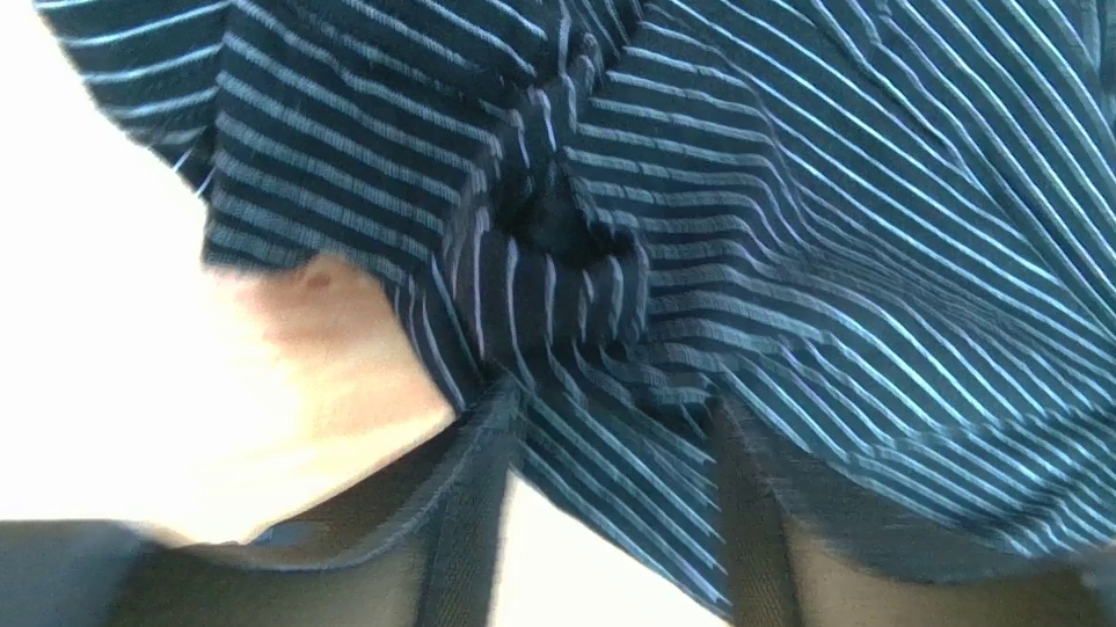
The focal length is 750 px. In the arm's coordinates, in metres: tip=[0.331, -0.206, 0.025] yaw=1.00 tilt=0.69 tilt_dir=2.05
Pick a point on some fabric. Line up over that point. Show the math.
Fabric: at (701, 122)
Spot straight below the gripper: (592, 374)
Error right in the picture ≈ 0.024 m
Error up in the picture ≈ 0.051 m
Picture right, in the arm's axes = (cos(yaw), sin(yaw)) = (cos(1.00), sin(1.00)) = (0.540, 0.841)
Picture up, in the arm's axes = (-sin(yaw), cos(yaw)) = (-0.841, 0.540)
Move = error right · picture right + error up · picture up = 0.024 · (0.540, 0.841) + 0.051 · (-0.841, 0.540) = (-0.030, 0.048) m
Goal = tip + move = (0.331, -0.206) + (-0.030, 0.048) = (0.301, -0.158) m
Distance to move = √((-0.030)² + 0.048²) = 0.057 m
Lined up before the move (within 0.02 m)? 0.057 ≥ 0.02, so no
